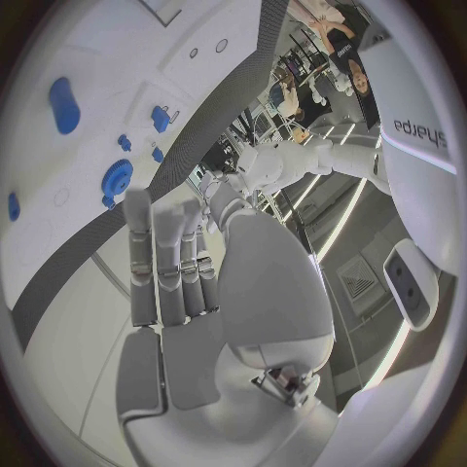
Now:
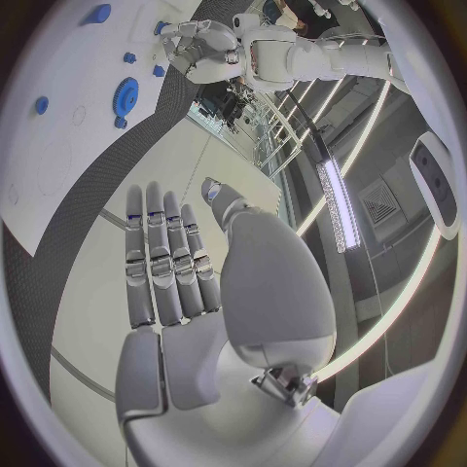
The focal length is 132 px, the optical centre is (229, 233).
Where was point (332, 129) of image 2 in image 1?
[314, 209]
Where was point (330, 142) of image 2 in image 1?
[312, 220]
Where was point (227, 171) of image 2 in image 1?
[210, 242]
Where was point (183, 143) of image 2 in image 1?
[173, 203]
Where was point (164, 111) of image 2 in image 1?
[157, 185]
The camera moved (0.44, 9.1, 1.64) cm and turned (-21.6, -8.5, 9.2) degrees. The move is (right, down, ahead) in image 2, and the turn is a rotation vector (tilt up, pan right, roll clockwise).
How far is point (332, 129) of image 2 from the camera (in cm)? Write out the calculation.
Same point in image 1: (314, 209)
Lens distortion: too large to triangulate
Depth by eye: about 231.6 cm
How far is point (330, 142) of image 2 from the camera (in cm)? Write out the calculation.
Same point in image 1: (312, 220)
Lens distortion: too large to triangulate
Depth by eye: about 253.6 cm
